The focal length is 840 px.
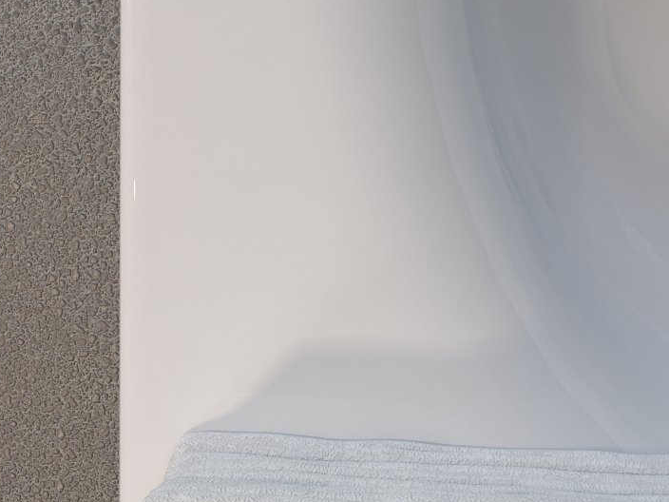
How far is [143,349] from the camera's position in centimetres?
45

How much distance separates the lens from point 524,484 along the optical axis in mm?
402

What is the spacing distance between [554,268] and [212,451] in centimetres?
27

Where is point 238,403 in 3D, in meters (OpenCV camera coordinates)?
(-0.05, 0.08, 0.45)

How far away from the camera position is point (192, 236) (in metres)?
0.45

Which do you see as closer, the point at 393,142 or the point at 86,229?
the point at 393,142

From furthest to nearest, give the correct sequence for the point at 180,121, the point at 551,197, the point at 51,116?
the point at 51,116 → the point at 551,197 → the point at 180,121

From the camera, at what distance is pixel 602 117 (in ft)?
2.99

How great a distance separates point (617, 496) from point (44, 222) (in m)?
0.73

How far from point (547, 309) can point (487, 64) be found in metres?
0.29

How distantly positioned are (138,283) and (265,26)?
16 cm

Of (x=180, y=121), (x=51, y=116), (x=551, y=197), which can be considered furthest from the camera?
(x=51, y=116)

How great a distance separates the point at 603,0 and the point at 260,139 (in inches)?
24.4

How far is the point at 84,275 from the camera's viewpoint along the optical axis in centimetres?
95

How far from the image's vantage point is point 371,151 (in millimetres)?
460

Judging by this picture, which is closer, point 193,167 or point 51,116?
point 193,167

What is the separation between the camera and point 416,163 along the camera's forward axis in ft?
1.55

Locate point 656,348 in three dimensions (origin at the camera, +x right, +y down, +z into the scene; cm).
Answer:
(25, 7, 66)

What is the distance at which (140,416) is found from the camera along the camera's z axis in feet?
1.48

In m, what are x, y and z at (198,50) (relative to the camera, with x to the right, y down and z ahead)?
(-0.07, -0.11, 0.45)

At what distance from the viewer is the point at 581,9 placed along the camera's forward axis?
91 centimetres

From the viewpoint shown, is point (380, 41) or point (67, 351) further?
point (67, 351)

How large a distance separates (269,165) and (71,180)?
56 cm
